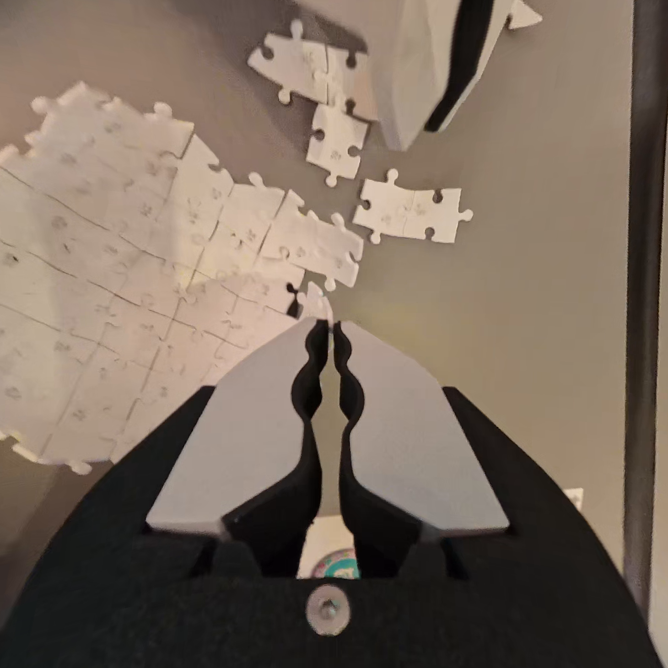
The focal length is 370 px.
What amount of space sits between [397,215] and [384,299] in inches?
1.81

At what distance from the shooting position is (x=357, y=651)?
1.70 inches

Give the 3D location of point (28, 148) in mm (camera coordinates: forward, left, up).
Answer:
(179, 144, 87)

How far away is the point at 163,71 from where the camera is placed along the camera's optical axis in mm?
182

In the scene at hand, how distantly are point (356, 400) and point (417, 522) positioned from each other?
35 mm

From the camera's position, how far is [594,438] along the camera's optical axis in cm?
24.7

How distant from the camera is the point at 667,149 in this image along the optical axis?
22.2 centimetres

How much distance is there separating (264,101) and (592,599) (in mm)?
218

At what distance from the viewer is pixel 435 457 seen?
0.075 m

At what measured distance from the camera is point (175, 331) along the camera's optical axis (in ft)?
0.625

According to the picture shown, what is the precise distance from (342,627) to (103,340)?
0.541 feet

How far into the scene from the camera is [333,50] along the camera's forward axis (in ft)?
0.621

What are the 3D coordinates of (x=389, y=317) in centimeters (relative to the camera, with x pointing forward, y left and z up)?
(21.6, -3.2, 0.8)

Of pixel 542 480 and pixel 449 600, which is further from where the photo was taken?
pixel 542 480

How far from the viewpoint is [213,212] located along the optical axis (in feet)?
0.581

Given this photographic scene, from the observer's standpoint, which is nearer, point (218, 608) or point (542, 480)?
point (218, 608)

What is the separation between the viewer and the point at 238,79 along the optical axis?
18.7 centimetres

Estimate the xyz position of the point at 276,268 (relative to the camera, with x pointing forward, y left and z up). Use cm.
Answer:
(19.0, 2.9, 3.2)

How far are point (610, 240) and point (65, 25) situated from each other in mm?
303

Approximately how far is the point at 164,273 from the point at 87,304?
3.7 centimetres
